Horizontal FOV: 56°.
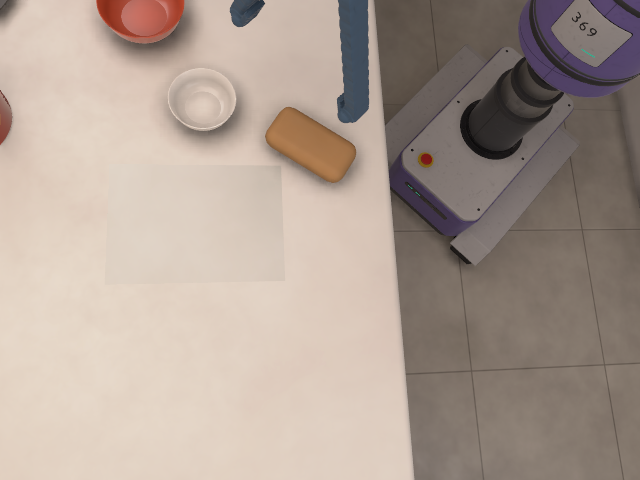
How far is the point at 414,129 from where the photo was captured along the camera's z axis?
74.54 inches

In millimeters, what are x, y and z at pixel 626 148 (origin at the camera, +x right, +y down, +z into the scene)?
(1093, -326, 2149)

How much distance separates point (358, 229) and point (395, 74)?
4.022 feet

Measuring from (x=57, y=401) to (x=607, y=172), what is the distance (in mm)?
1919

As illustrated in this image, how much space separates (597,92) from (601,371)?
1005 millimetres

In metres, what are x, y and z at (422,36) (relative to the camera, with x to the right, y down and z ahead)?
(0.364, -0.723, 2.141)

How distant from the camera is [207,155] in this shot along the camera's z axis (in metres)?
1.00

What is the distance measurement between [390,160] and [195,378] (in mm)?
1123

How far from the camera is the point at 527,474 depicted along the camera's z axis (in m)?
1.80

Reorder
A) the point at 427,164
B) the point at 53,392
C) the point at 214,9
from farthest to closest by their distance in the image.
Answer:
the point at 427,164, the point at 214,9, the point at 53,392

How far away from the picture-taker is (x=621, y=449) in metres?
1.86

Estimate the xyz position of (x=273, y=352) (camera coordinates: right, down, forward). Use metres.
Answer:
(-0.072, 0.175, 0.937)

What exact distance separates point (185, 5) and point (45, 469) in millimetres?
785

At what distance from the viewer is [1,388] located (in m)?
0.87

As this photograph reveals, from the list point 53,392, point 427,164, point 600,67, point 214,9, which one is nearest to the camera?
point 53,392

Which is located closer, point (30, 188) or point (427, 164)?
point (30, 188)

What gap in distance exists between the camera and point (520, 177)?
190.6 centimetres

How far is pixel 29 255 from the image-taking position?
0.92m

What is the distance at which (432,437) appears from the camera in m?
1.78

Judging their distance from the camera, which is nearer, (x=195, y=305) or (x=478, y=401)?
(x=195, y=305)

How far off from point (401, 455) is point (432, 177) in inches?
38.67

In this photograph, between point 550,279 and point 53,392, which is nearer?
point 53,392

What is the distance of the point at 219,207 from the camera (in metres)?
0.98
